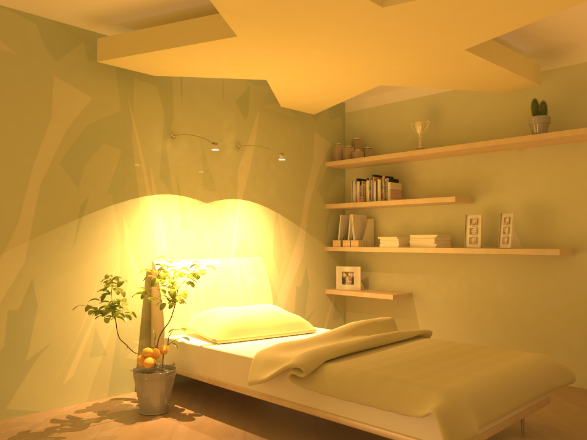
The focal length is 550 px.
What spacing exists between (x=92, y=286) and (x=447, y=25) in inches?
104

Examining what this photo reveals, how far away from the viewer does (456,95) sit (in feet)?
15.1

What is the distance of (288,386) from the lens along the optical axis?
282cm

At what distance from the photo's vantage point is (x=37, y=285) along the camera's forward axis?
3.28m

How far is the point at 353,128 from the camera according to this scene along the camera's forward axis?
211 inches

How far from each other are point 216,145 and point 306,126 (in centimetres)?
157

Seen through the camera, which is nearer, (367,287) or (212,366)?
(212,366)

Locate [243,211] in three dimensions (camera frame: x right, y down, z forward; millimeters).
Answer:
(-405, -66, 4458)

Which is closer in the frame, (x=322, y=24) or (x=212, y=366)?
(x=322, y=24)

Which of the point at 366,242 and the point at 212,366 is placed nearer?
the point at 212,366

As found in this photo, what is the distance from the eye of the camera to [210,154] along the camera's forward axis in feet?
13.9

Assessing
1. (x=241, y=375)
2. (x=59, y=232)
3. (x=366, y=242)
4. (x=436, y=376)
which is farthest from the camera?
(x=366, y=242)

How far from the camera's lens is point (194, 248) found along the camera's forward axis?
410 cm

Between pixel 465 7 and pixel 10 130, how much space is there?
102 inches

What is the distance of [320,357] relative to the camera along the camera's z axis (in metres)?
2.68

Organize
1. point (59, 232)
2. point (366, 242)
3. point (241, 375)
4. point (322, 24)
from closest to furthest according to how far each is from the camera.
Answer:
point (322, 24)
point (241, 375)
point (59, 232)
point (366, 242)

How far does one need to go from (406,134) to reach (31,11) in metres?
3.11

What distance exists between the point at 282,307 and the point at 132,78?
223 centimetres

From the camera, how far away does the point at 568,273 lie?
13.0ft

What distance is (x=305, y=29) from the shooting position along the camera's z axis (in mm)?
2910

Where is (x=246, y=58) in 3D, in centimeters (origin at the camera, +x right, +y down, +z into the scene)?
(-29, -100, 337)

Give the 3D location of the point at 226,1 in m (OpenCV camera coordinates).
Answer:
(-0.32, -1.03, 2.57)

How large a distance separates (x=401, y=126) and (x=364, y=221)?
93cm
